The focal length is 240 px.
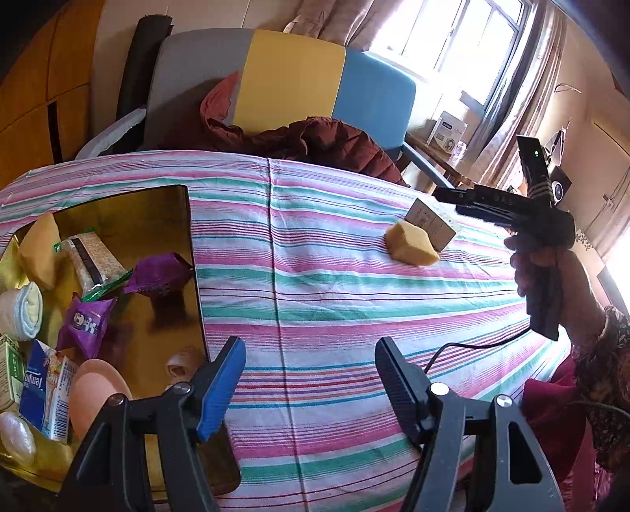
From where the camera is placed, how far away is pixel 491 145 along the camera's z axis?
1155 mm

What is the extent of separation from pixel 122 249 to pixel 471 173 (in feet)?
6.318

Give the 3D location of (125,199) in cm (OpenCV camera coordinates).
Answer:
(-20.5, -8.4, 20.2)

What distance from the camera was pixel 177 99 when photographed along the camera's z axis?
64.1 centimetres

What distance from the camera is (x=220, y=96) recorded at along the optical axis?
0.609m

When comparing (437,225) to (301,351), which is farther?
(437,225)

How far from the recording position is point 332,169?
1.551 ft

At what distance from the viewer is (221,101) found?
62.4cm

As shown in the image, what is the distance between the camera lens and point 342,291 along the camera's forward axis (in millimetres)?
254

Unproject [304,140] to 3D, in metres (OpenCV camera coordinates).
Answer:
(-0.014, -0.361, 0.581)

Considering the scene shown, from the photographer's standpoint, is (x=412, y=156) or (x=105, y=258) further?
(x=412, y=156)

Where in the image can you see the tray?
[185,205]

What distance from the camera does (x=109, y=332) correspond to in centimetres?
15.4

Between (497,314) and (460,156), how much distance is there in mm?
1461

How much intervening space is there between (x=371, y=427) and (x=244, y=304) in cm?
15.3

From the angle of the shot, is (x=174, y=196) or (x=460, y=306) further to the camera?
(x=460, y=306)

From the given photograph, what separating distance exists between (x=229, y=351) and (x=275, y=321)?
111 mm

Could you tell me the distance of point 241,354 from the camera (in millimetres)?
110
